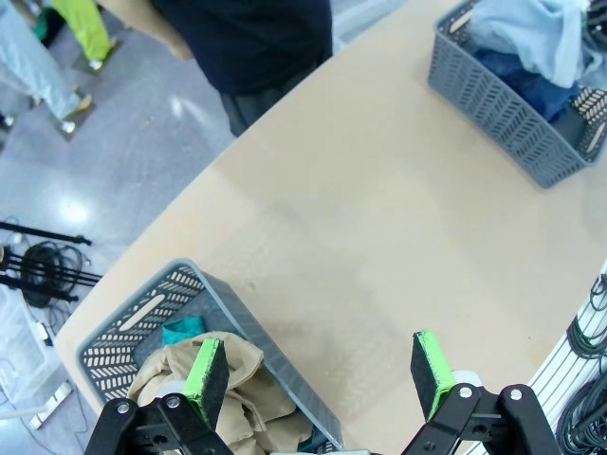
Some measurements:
Query: Going by depth from the camera, is the point at column 78, row 173 the nearer one relative to the point at column 522, row 120? True or false?
Result: False
Query: Going by depth from the camera, is the point at column 550, row 320 the nearer one relative to the point at column 285, row 74? True or false?
Result: True
Query: Going by depth from the camera, is the point at column 29, row 283 the nearer one relative to the point at column 415, row 187? True or false?
Result: False
Query: What's the depth of the point at column 164, row 322 in this frame?
Result: 47.6 cm
Query: How long would a straight line from the point at column 78, row 173 to the point at column 285, row 74 be?
Result: 153.9 cm
